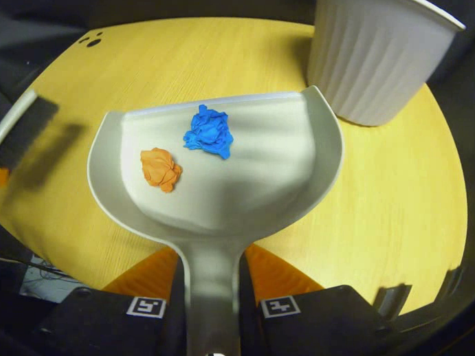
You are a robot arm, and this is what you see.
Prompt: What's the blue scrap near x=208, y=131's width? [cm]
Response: About 4 cm across.

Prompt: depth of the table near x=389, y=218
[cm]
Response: About 16 cm.

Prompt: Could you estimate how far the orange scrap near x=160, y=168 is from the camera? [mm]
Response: About 173 mm.

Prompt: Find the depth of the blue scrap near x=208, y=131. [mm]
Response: That's 177 mm.

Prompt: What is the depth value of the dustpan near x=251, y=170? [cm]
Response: Estimated at 17 cm.

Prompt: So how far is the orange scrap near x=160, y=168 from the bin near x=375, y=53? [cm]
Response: ~23 cm

